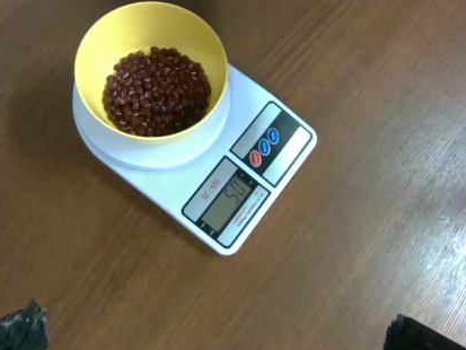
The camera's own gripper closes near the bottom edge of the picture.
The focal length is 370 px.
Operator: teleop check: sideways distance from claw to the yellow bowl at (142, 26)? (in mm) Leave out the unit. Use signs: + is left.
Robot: 68
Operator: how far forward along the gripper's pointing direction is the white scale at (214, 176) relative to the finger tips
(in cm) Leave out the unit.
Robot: 24.3
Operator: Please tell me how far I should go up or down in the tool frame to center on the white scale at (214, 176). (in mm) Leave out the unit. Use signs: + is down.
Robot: 54
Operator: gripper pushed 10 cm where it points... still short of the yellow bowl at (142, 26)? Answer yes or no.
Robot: Yes
